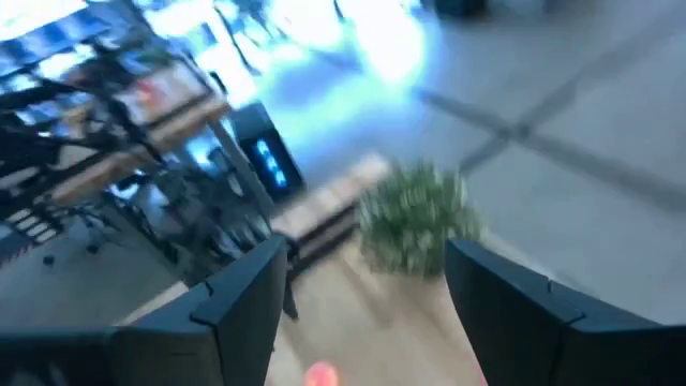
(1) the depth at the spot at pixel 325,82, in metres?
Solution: 2.940 metres
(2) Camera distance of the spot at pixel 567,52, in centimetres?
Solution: 221.1 centimetres
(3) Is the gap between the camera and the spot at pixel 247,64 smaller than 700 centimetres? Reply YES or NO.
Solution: YES
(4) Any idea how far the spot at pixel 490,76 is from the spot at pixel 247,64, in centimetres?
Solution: 220.8 centimetres
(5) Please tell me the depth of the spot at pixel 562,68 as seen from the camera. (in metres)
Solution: 2.121 metres
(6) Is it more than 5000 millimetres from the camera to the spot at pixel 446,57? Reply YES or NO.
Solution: NO
